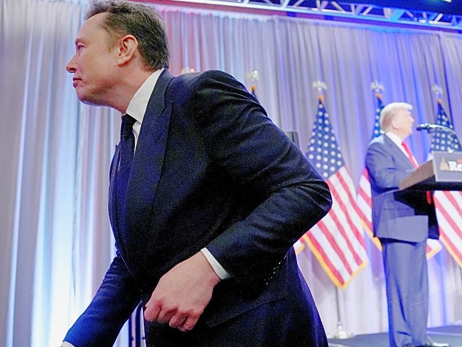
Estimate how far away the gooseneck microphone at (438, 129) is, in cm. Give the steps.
Edges: (416, 127), (455, 132)
Physical span across the view ≈ 24.8 cm
Span in the image = √((455 − 416)² + (132 − 127)²) = 39 px
Focal length ≈ 460 px
Depth = focal length × physical span ÷ span in the image = 460 × 24.8 ÷ 39 = 292.5 cm
